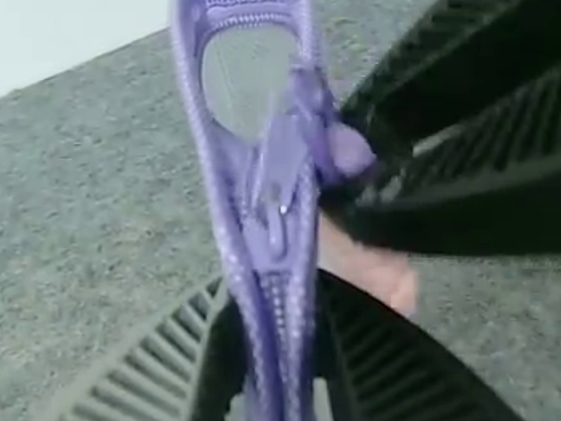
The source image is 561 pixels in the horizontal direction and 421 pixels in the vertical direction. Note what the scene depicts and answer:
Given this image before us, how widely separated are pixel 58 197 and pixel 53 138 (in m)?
0.064

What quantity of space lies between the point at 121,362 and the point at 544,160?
0.219 ft

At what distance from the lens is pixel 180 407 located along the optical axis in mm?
98

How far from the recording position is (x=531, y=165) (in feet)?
0.310

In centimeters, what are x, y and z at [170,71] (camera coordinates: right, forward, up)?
(-8.2, 54.1, 10.5)

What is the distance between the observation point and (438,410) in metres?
0.096

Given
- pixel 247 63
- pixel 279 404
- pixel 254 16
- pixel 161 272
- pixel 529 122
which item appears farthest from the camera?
pixel 247 63

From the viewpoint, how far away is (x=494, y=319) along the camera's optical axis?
341 millimetres

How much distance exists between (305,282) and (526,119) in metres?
0.046

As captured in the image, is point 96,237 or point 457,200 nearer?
point 457,200

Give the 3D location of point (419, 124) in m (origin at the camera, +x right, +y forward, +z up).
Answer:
(0.026, 0.136, 0.016)

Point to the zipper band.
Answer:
(270, 247)

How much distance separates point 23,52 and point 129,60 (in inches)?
3.02

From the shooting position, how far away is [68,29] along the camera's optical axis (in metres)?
0.553

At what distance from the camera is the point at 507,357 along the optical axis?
32.6cm

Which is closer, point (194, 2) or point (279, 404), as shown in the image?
point (279, 404)

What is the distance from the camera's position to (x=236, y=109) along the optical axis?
0.492 meters

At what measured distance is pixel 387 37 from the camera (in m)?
0.522
